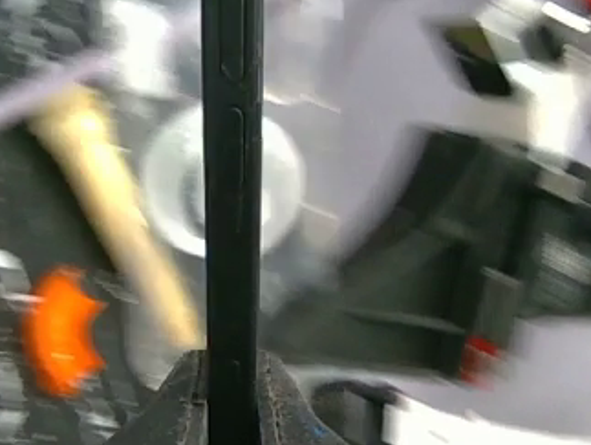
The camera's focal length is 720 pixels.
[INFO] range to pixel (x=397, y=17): 71.9 centimetres
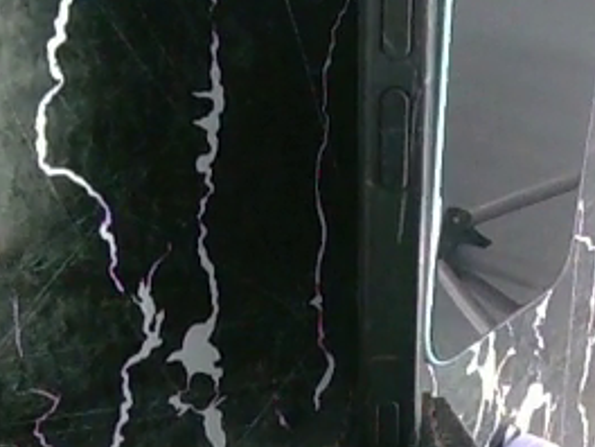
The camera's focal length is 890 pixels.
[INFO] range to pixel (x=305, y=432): 11.7 centimetres
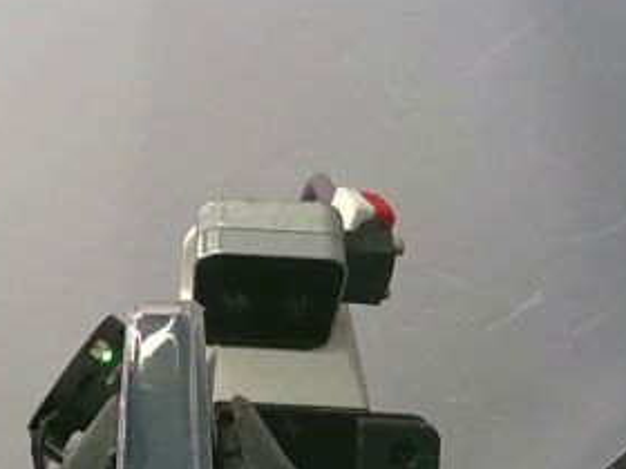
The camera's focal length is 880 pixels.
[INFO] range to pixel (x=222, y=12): 74.4 centimetres
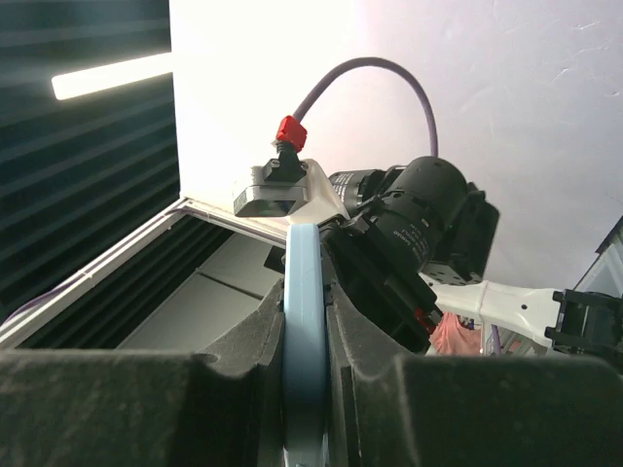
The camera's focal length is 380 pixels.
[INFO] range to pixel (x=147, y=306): 323.4 centimetres
